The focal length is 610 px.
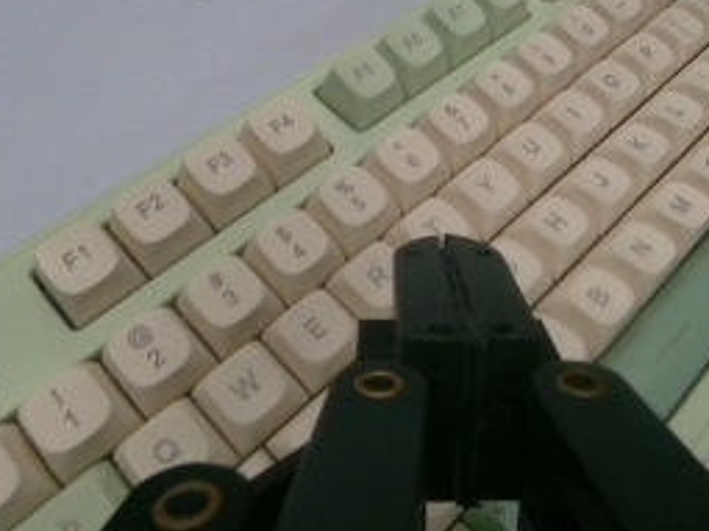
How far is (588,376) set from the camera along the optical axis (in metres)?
0.069

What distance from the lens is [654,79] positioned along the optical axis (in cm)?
17.6

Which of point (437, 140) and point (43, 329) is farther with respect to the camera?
point (437, 140)

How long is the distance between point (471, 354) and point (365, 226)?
2.91 inches

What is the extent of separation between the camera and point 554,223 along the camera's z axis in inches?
5.78

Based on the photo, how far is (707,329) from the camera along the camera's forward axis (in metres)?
0.134

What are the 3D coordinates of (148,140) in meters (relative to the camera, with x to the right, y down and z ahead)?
(-0.068, -0.042, 0.202)

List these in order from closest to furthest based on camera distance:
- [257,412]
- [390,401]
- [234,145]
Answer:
1. [390,401]
2. [257,412]
3. [234,145]

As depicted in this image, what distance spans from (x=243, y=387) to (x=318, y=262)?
0.106 ft

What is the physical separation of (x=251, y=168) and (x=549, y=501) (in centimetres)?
10.5

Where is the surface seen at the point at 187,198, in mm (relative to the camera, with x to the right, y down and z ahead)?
(-40, -16, 147)

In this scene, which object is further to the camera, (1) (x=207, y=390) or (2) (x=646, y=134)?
(2) (x=646, y=134)

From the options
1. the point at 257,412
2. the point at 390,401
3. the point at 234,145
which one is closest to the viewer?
the point at 390,401

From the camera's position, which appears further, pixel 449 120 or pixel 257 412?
pixel 449 120

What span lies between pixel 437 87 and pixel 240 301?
0.087m

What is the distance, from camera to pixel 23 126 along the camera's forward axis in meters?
0.205

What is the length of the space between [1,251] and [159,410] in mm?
90

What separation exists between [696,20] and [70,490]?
8.45 inches

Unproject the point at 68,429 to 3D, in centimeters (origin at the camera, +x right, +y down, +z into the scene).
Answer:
(-5.5, 3.1, 11.8)

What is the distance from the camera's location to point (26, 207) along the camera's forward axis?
18.8 cm

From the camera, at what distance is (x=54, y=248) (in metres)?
0.133

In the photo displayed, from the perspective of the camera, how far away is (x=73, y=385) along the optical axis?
121 millimetres

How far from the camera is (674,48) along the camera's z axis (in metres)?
0.183
